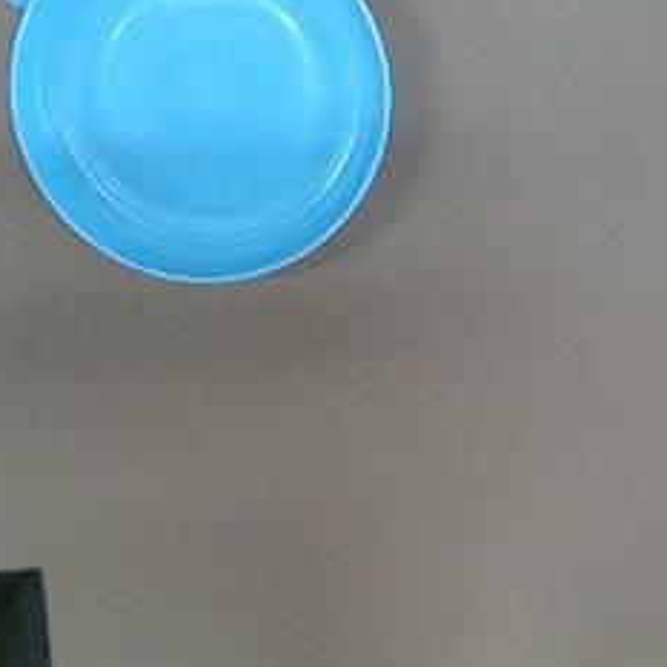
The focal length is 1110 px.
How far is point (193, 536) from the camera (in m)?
0.647
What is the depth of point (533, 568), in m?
0.646
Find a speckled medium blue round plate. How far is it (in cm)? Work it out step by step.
Location: (201, 93)
Edges: (10, 93), (393, 93)
Span in pixels = 393 - 10 = 383 px
Physical span ≈ 20.0 cm
Depth = focal length × physical span / span in pixels = 1110 × 20.0 / 383 = 58.0 cm
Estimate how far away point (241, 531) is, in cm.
64.5
